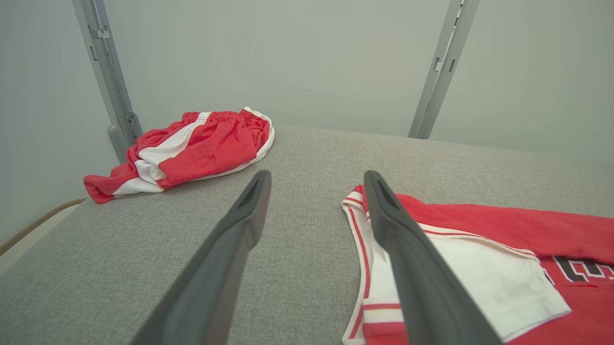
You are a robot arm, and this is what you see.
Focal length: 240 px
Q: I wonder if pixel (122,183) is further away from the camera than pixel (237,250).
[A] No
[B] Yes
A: [B] Yes
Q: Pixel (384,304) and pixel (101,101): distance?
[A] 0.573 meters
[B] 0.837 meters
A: [B] 0.837 meters
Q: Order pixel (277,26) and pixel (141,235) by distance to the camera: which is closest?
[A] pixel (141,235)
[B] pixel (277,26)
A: [A] pixel (141,235)
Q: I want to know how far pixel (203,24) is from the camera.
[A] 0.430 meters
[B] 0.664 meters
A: [B] 0.664 meters
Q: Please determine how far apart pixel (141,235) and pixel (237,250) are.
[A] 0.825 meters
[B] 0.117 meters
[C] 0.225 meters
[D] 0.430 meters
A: [C] 0.225 meters
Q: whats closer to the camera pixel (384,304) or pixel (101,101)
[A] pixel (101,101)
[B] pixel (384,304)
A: [B] pixel (384,304)
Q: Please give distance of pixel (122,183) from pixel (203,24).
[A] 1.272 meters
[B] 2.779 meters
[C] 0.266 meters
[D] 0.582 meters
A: [D] 0.582 meters
